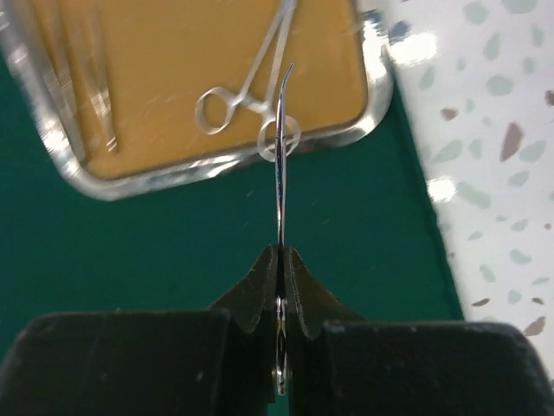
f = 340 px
point (46, 120) distance to camera	25.9 cm.
estimated depth of point (354, 175)	25.9 cm.
true distance point (354, 175) to point (357, 198)	1.9 cm.
nearer of point (393, 286) and point (209, 74)	Point (209, 74).
